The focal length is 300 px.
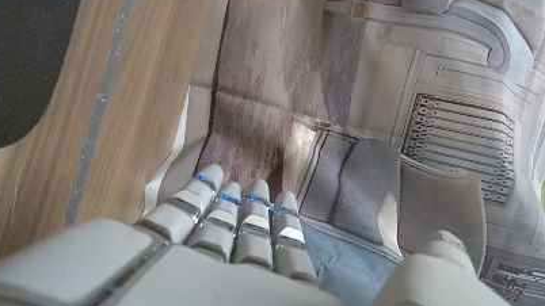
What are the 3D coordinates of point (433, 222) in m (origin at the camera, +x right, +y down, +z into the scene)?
(0.293, 0.117, 0.510)

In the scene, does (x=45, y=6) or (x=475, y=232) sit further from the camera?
(x=475, y=232)

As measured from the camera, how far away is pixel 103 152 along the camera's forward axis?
0.295m

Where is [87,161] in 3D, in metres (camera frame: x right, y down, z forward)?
(-0.155, 0.009, 0.272)

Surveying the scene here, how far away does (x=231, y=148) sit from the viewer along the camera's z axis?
53.4 cm

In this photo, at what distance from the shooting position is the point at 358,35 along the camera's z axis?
526 millimetres

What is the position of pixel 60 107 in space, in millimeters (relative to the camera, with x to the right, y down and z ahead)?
(-142, -26, 225)

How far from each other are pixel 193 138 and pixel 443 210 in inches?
17.87

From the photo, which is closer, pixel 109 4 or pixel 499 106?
pixel 109 4

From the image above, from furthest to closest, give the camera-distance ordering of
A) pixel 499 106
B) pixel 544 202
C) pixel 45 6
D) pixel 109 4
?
pixel 544 202 > pixel 499 106 > pixel 109 4 > pixel 45 6

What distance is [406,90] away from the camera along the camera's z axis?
50.4cm

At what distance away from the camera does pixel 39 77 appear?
0.151m

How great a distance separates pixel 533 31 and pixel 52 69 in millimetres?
658

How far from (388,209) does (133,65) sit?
43.6cm

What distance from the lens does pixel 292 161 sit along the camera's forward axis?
0.516m

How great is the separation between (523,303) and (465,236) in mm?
164

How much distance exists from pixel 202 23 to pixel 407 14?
0.333 m

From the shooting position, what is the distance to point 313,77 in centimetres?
55.6

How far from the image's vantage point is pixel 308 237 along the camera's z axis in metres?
0.453

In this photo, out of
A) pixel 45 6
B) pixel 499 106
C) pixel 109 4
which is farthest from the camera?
pixel 499 106

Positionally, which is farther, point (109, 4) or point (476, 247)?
point (476, 247)

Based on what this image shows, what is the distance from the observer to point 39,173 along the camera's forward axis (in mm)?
216

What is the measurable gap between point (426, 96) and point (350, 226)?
23.8 cm
